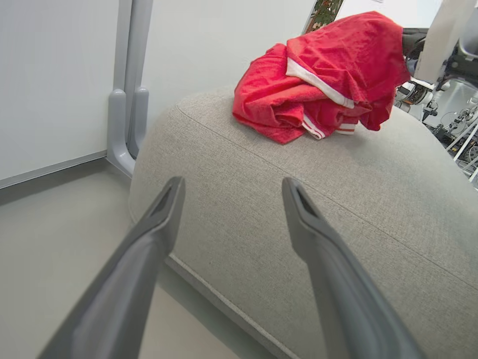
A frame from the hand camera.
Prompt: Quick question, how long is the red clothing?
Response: around 20.8 cm

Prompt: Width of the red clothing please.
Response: around 14.2 cm

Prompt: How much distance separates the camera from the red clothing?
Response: around 29.7 cm

